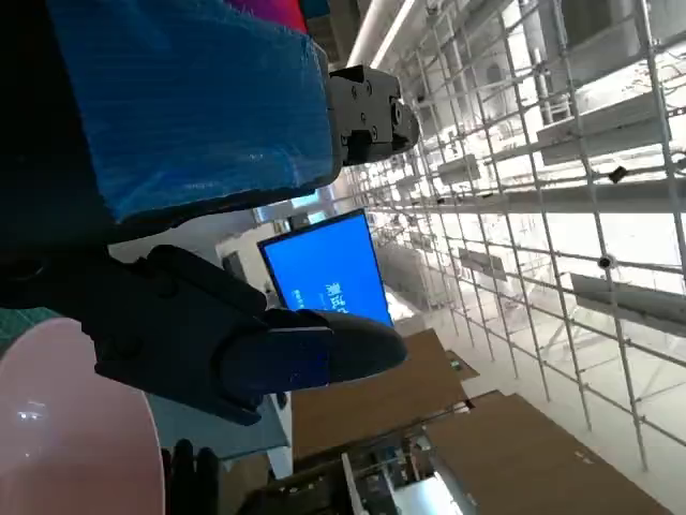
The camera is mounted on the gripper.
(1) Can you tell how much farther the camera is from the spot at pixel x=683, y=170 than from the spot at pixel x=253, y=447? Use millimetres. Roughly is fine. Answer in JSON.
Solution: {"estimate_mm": 1241}
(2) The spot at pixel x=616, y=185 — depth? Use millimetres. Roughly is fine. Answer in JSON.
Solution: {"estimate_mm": 2680}
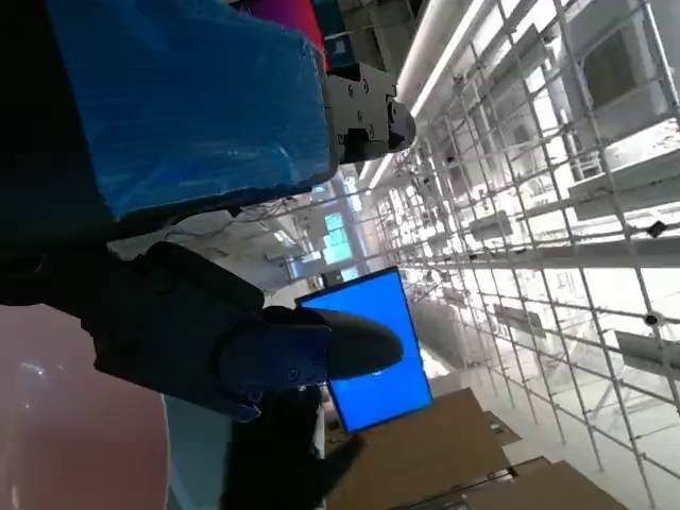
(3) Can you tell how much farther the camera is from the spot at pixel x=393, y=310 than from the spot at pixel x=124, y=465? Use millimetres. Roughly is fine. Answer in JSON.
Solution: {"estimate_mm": 921}
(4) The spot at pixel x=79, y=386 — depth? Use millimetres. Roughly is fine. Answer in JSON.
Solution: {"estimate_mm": 314}
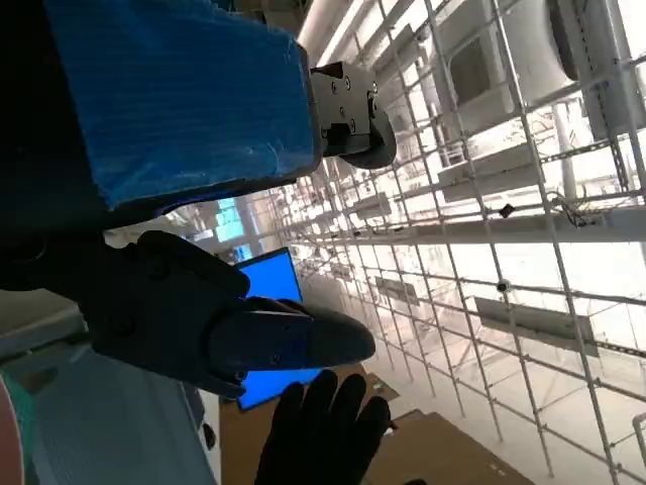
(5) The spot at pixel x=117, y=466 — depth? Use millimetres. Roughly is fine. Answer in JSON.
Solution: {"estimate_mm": 917}
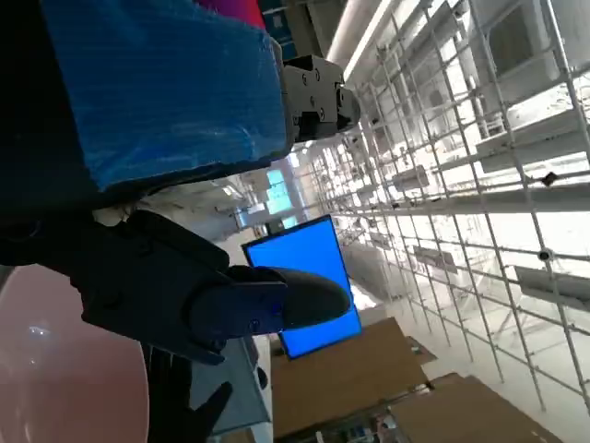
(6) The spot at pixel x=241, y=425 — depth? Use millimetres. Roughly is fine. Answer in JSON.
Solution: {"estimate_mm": 991}
